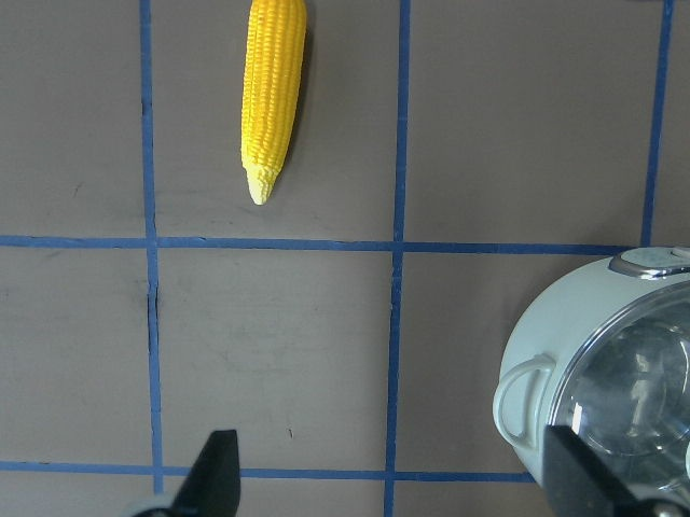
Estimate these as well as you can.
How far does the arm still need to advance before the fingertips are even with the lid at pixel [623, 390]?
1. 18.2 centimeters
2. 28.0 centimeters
2

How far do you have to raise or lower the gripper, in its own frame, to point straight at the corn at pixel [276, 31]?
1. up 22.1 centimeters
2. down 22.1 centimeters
1

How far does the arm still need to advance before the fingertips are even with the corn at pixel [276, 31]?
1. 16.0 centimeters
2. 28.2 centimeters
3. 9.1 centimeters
2

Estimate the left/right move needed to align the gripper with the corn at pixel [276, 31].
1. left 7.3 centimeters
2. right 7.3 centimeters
1

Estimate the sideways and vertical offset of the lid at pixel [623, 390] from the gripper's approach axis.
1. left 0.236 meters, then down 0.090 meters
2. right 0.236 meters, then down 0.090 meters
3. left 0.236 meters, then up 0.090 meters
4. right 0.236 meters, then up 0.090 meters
2

